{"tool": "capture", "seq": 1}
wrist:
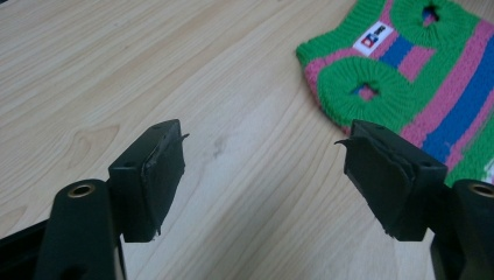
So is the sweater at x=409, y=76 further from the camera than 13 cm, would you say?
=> yes
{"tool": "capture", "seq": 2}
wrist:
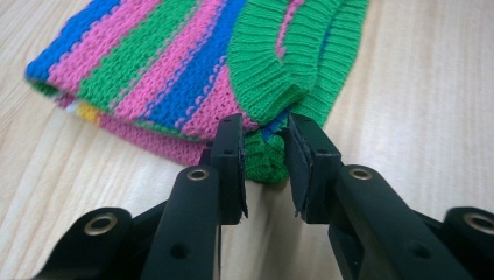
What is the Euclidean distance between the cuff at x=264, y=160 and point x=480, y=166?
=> Estimated: 9 cm.
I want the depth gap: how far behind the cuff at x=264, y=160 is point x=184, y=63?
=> By about 3 cm.
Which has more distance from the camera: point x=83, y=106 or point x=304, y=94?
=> Point x=83, y=106 is further away.
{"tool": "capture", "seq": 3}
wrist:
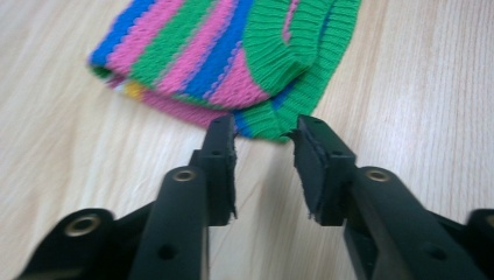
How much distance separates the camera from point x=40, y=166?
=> Its depth is about 16 cm.
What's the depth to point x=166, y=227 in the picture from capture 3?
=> Somewhere near 6 cm.
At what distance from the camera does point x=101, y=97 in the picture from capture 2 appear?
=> It's roughly 12 cm from the lens.
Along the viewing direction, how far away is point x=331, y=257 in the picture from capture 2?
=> Roughly 9 cm.
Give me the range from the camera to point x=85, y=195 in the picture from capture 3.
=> I'd estimate 14 cm.
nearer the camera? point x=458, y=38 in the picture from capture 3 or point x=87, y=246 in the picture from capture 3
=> Closer: point x=87, y=246 in the picture from capture 3
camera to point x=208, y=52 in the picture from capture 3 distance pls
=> It's about 15 cm away.
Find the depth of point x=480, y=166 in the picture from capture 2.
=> 10 cm, roughly.
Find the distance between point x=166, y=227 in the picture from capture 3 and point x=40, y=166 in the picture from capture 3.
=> approx 15 cm
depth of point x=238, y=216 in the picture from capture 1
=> Roughly 14 cm from the viewpoint.
